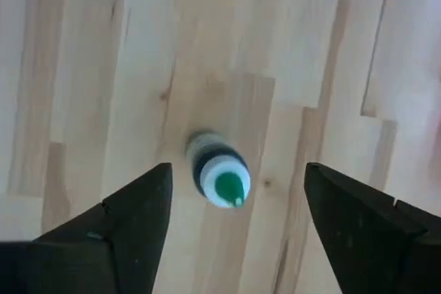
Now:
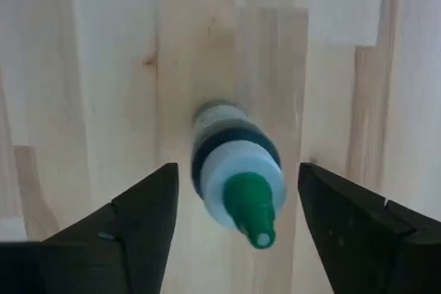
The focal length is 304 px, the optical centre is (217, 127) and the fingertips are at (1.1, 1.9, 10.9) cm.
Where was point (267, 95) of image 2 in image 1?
[242, 130]
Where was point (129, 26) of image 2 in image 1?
[154, 70]
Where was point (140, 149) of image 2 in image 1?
[145, 157]
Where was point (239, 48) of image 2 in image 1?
[227, 97]
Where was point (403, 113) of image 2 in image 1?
[330, 157]
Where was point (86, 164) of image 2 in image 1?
[102, 162]
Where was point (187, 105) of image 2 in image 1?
[186, 130]
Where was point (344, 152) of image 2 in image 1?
[289, 178]
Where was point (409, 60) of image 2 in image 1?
[337, 122]
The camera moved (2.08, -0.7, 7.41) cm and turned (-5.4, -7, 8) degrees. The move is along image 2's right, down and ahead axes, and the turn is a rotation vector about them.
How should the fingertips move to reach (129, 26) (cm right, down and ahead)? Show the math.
Same point in image 1: (154, 70)
Lens distortion: small
With the camera's turn undone = (154, 70) rotated by (5.4, 7, -8) degrees = (182, 48)
Shift in x = 182 - 129 = 53 px
Pixels from centre = 182 - 217 = -35 px
Depth = (focal length · move right - pixels from centre · move ahead) / shift = (304 · 2.08 - (-35) · 7.41) / 53 = (632.32 - (-259.35)) / 53 = 891.67 / 53 = 16.8 cm
Right of the camera = (x - centre x) · depth / focal length = (129 - 217) · 16.8 / 304 = -4.9 cm
Down from the camera = (y - centre y) · depth / focal length = (26 - 127) · 16.8 / 304 = -5.6 cm
From the fingertips = (right, down, depth) - fingertips = (-4.9, -5.6, 16.8) - (1.1, 1.9, 10.9) = (-6.0, -7.5, 5.9) cm
Between the fingers? no
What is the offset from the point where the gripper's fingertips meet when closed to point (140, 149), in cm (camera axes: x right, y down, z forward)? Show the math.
Same point in image 1: (145, 157)
Lens distortion: small
With the camera's turn undone = (145, 157) rotated by (5.4, 7, -8) degrees = (186, 135)
Shift in x = 186 - 140 = 46 px
Pixels from centre = 186 - 217 = -31 px
Depth = (focal length · move right - pixels from centre · move ahead) / shift = (304 · 2.08 - (-31) · 7.41) / 46 = (632.32 - (-229.71)) / 46 = 862.03 / 46 = 18.7 cm
Right of the camera = (x - centre x) · depth / focal length = (140 - 217) · 18.7 / 304 = -4.7 cm
Down from the camera = (y - centre y) · depth / focal length = (149 - 127) · 18.7 / 304 = 1.4 cm
From the fingertips = (right, down, depth) - fingertips = (-4.7, 1.4, 18.7) - (1.1, 1.9, 10.9) = (-5.8, -0.5, 7.8) cm
Between the fingers? no
